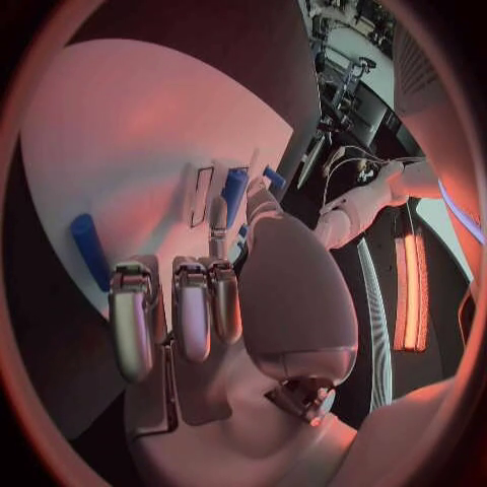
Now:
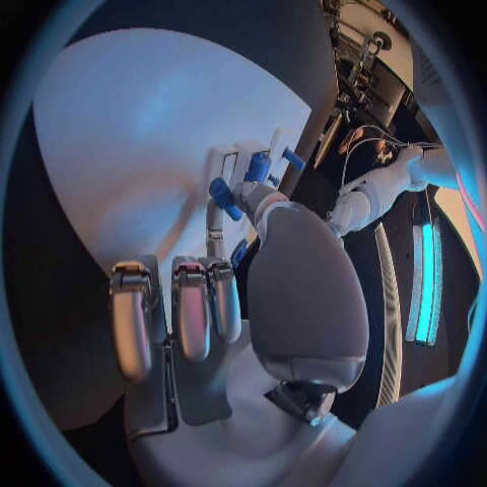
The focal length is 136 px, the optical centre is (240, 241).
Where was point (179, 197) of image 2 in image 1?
[155, 208]
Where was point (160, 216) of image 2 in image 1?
[136, 225]
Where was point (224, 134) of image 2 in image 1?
[202, 149]
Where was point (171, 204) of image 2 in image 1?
[148, 214]
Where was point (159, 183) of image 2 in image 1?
[136, 192]
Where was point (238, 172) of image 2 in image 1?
[215, 187]
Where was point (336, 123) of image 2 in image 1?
[319, 145]
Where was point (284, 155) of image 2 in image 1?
[265, 174]
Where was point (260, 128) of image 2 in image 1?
[239, 145]
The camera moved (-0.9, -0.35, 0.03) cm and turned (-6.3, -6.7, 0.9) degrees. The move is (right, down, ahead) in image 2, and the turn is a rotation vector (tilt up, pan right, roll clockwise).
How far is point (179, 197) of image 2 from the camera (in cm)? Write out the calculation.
In image 1: (155, 208)
Lens distortion: too large to triangulate
Estimated depth ~ 10.6 cm
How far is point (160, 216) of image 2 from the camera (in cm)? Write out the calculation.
In image 1: (136, 225)
Lens distortion: too large to triangulate
Estimated depth ~ 10.0 cm
